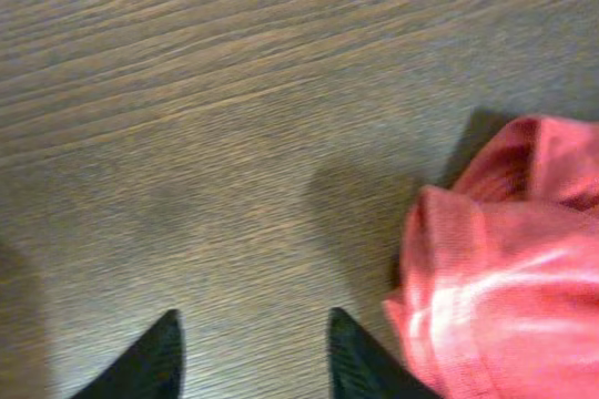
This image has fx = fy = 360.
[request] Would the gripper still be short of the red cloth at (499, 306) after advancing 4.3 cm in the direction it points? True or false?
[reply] False.
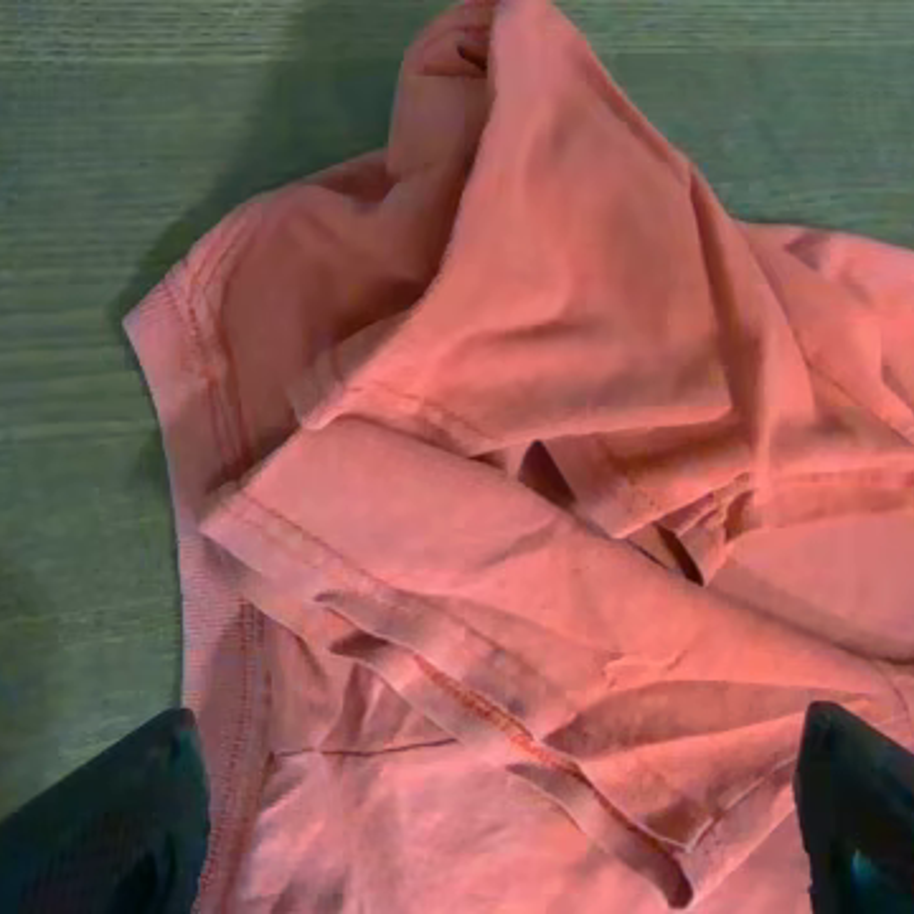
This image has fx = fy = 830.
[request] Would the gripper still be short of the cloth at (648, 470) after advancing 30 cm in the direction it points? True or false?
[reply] False.
